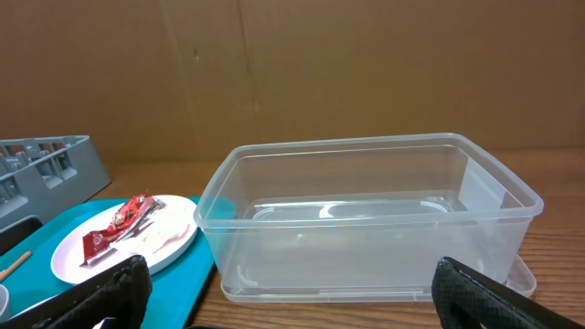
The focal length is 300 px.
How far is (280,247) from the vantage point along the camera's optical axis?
0.910 ft

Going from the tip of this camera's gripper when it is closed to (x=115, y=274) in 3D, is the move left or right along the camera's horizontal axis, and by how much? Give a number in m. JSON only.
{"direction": "left", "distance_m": 0.046}

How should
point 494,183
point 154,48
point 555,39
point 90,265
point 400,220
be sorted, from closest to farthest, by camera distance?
point 400,220, point 494,183, point 90,265, point 555,39, point 154,48

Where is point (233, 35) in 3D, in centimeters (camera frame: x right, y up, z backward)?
(-10.4, 23.7, -54.6)

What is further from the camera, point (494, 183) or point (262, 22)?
point (262, 22)

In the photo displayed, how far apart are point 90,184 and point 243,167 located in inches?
13.84

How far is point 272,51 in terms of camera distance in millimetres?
549

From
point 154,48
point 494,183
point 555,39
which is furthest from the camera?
point 154,48

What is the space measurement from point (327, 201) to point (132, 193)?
37.6cm

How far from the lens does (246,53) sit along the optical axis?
0.558 meters

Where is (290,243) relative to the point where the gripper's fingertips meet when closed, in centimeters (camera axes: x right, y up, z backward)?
(0.0, -3.9, -17.8)

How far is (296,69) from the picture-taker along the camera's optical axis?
55.8cm

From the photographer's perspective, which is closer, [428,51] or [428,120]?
[428,51]

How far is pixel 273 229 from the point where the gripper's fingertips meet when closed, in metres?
0.171

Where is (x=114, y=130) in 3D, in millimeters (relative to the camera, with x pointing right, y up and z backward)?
(-405, 76, -681)

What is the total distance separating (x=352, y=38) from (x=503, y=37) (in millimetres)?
246

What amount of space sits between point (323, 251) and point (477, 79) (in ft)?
1.475

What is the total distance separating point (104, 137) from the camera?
694mm

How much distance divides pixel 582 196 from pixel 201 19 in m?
0.662

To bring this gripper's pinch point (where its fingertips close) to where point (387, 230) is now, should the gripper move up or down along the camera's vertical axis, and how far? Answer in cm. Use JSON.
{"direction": "down", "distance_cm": 2.3}

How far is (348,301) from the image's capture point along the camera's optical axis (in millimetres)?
297

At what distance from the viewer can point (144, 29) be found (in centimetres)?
56.6

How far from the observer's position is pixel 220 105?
612 mm

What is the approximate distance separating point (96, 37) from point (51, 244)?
403 millimetres

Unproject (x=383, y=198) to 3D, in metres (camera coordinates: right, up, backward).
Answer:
(0.139, -0.053, -0.443)

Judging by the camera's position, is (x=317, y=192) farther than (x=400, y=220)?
Yes

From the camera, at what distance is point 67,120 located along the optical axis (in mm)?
690
